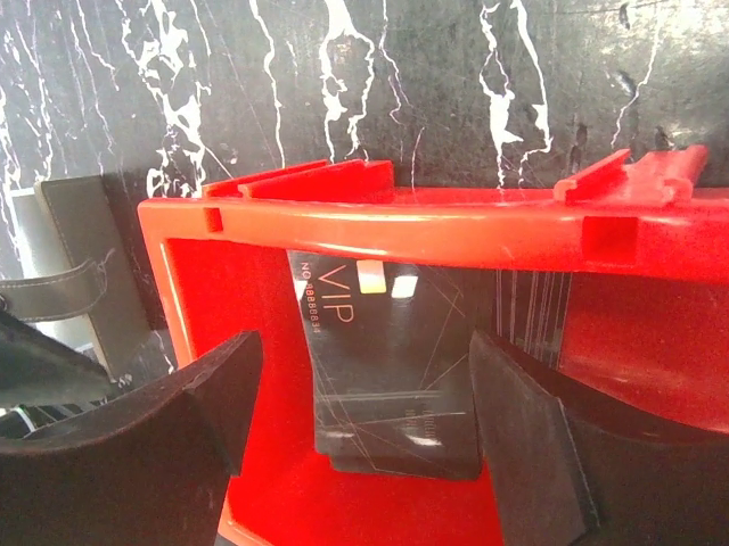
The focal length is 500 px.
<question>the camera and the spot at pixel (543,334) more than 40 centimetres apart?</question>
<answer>Nope</answer>
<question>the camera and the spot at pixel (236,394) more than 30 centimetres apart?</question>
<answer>Nope</answer>
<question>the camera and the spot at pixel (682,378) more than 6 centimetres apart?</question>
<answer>Yep</answer>
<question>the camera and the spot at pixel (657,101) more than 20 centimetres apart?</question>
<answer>Nope</answer>
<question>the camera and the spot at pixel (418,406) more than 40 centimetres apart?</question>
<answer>Nope</answer>
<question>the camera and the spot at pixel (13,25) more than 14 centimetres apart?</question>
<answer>Yep</answer>
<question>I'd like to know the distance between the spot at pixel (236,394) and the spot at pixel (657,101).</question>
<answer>roughly 13.0 centimetres</answer>
